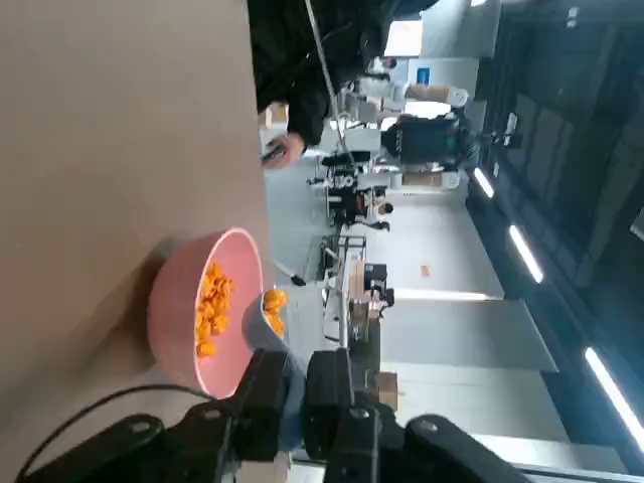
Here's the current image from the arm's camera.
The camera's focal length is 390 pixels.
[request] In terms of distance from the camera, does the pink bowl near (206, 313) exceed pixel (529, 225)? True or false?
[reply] false
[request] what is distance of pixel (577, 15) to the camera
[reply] Somewhere near 5.326 metres.
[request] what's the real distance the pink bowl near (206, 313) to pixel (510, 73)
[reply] They're about 8.029 metres apart.
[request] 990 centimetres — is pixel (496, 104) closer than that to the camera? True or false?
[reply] true
